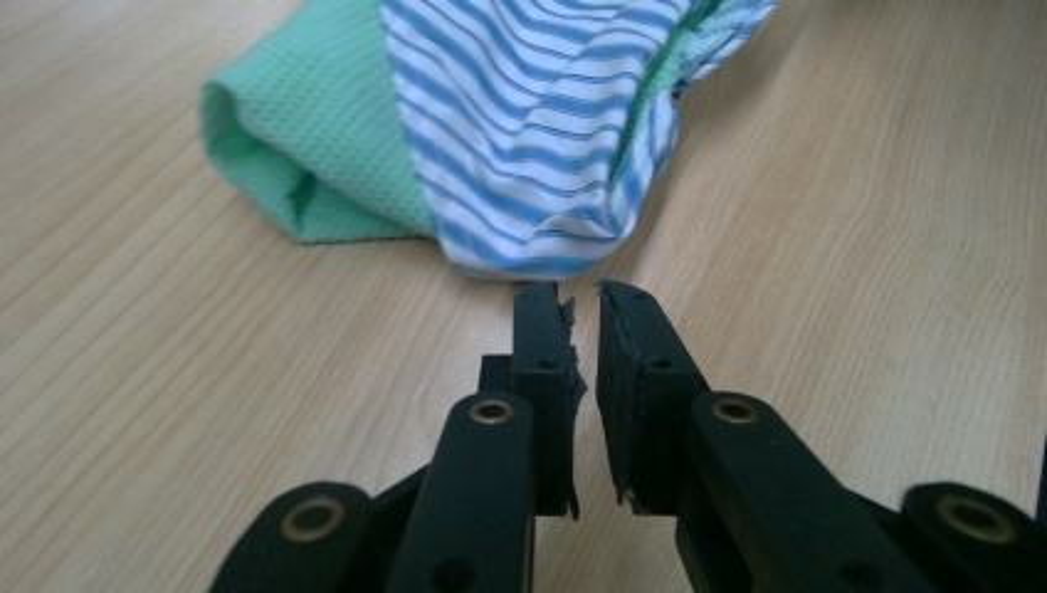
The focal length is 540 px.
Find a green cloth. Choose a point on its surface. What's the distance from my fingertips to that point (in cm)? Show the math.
Where the fingertips would meet: pixel (569, 332), depth ~ 11.4 cm
Green cloth: pixel (300, 117), depth ~ 13.4 cm
Forward = object depth - fingertip depth = 13.4 - 11.4 = 2.0 cm
Right of the fingertips ~ -6.6 cm
Down from the fingertips ~ -5.2 cm
Distance = sqrt(forward**2 + right**2 + down**2) = sqrt(2.0**2 + (-6.6)**2 + (-5.2)**2) = 8.6 cm
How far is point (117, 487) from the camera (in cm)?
12.6
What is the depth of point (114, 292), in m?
0.148
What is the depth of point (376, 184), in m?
0.139
